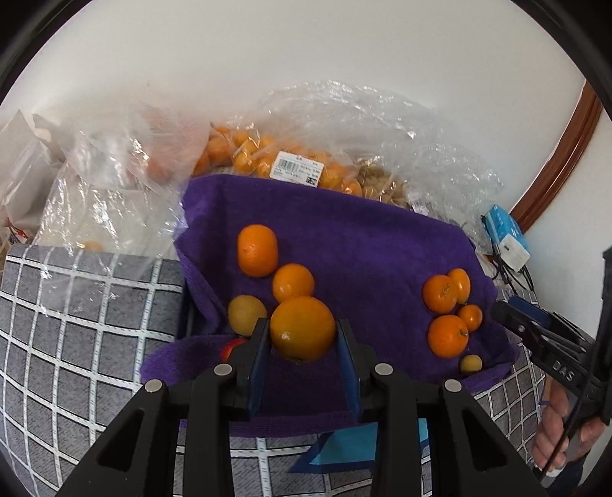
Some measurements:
<question>what depth is the point at (x=422, y=119) at
Measure in meters. A rough figure will do. Just the number.</question>
<answer>0.28</answer>
<question>How far into the scene is the point at (x=352, y=119), counting from the camera? Measure in meters. A rough figure will do. Just the number.</question>
<answer>0.27</answer>
<question>Who's closer to the camera, the point at (x=347, y=119) or the point at (x=437, y=296)?</question>
<answer>point at (x=437, y=296)</answer>
<question>does the camera sit more than 0.1 m from the point at (x=275, y=293)
(Y/N)</question>
<answer>Y</answer>
<question>Does the point at (x=276, y=108) fall at a range of less than 0.5 m from the camera? (Y/N)</question>
<answer>Y</answer>
<question>Tell me how far into the scene the point at (x=162, y=182) sits, measured from the camera. Measure in meters. A rough figure will do. Just the number.</question>
<answer>0.18</answer>
<question>From the point at (x=162, y=182), how far is the point at (x=352, y=119)? Measure in meters. A rough figure will do. Just the number.</question>
<answer>0.25</answer>
